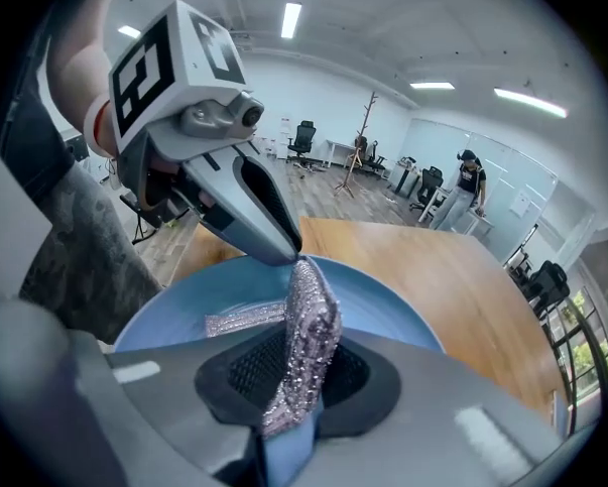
I wonder if point column 297, row 144 is further away from the camera than point column 438, row 204. (yes/no) yes
What's the distance between point column 329, row 113 and point column 438, row 204, in feet? Roughly is fine. Use a full sentence. distance from point column 329, row 113 to point column 438, row 204 is roughly 11ft
What depth would a depth sensor at the camera report for point column 357, row 204, in feet? Roughly is fine. Use a full sentence. In camera coordinates, point column 357, row 204 has a depth of 8ft.
Is point column 190, row 234 nearer the camera than point column 217, row 149 is? (yes/no) no
